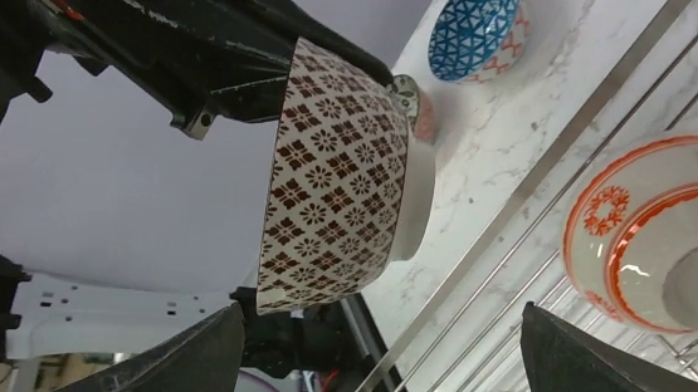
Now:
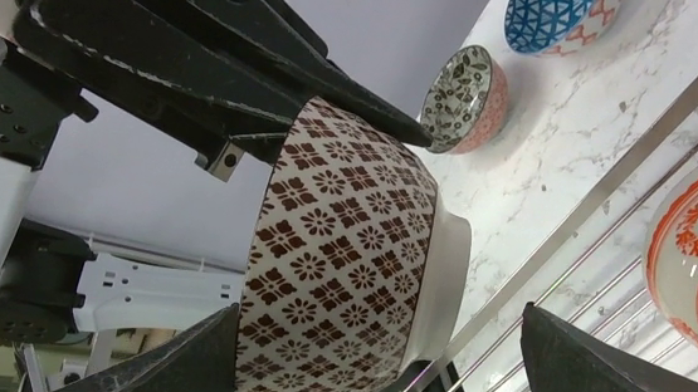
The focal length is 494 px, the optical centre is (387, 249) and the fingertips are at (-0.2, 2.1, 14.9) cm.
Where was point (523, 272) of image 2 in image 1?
[455, 274]
